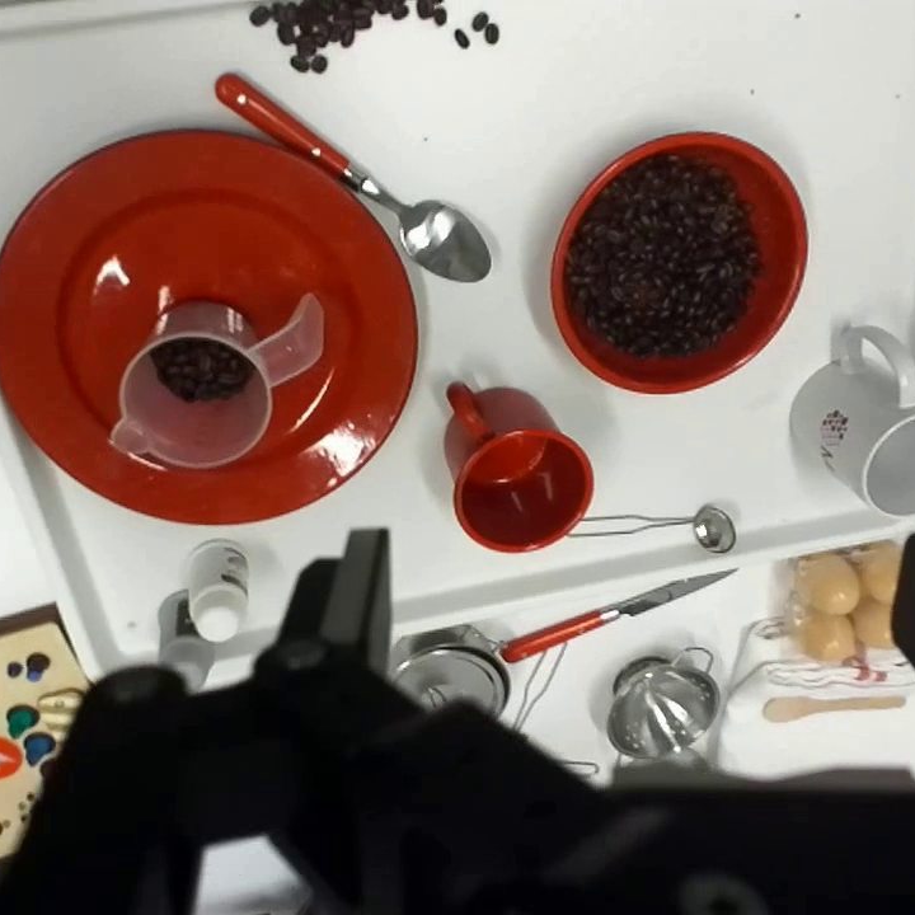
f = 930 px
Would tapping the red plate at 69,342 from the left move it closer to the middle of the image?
Yes.
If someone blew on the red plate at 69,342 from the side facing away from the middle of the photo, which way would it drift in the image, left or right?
Right.
